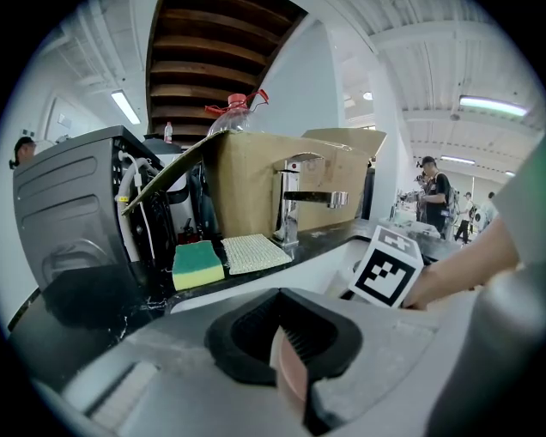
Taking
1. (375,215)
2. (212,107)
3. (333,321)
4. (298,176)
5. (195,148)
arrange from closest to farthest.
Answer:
(333,321) → (195,148) → (298,176) → (212,107) → (375,215)

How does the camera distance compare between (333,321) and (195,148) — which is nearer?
(333,321)

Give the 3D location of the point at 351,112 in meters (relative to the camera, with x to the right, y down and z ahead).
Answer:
(2.501, -3.452, 3.095)

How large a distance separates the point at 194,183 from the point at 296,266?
172.2 cm

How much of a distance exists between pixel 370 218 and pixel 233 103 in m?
1.521

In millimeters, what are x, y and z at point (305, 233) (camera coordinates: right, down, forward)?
(86, 41, 338)

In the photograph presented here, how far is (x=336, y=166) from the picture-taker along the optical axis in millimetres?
346

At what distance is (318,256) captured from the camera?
254 millimetres

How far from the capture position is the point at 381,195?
1088 mm

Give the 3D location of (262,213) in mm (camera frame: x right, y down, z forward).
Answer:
(-24, -12, 289)

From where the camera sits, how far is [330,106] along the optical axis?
68.2 cm

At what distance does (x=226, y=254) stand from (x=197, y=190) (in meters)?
1.587

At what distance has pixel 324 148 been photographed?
0.301 metres

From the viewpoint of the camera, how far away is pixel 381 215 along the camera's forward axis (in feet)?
3.631

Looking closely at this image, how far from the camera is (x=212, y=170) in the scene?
32.6 centimetres

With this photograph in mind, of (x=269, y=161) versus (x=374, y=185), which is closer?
(x=269, y=161)

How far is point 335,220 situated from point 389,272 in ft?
1.182

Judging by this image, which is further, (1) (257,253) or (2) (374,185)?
(2) (374,185)

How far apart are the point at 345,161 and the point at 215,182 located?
0.389 meters

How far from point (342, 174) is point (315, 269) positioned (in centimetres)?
30.5

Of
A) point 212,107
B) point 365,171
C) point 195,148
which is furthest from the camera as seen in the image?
point 365,171

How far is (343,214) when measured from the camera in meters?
0.461

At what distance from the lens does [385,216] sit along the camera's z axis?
3.502 ft
